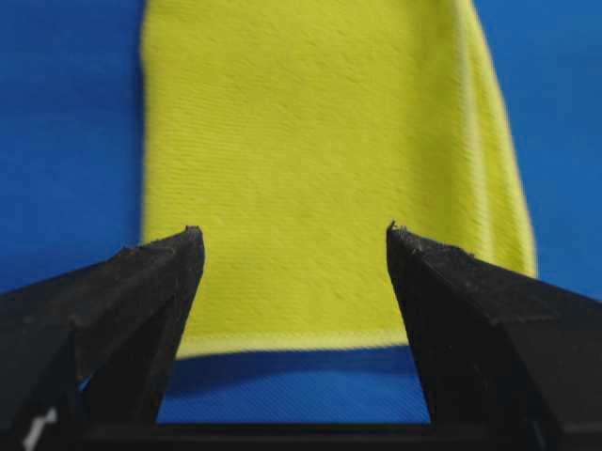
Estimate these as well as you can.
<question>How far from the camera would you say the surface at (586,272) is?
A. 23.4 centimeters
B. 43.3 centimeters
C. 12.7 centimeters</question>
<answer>A.</answer>
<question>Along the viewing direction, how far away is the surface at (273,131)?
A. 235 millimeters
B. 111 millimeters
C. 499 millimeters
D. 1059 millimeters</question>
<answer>A.</answer>
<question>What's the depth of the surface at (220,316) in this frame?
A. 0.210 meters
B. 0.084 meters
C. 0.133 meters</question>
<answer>A.</answer>
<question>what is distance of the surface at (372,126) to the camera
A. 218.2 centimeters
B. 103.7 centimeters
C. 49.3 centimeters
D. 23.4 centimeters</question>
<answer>D.</answer>
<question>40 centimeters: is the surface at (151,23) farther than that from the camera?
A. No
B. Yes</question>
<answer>A.</answer>
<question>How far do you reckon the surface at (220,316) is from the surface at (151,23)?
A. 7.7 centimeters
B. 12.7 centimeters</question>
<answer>B.</answer>
